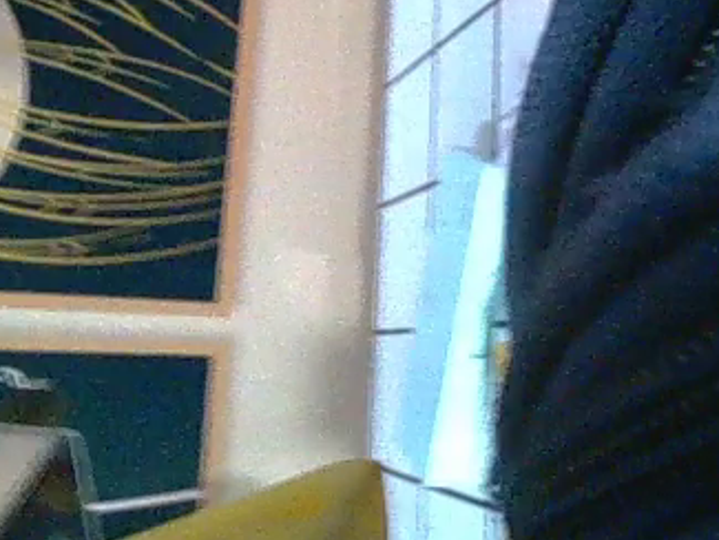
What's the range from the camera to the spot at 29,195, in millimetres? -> 718 millimetres
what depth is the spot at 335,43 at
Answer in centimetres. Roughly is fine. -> 80 centimetres
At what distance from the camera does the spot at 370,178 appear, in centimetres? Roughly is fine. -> 75 centimetres
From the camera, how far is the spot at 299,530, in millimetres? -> 79 millimetres
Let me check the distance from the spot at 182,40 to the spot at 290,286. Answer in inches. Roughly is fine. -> 9 inches
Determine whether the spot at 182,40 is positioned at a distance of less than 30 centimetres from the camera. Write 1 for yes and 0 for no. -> 0
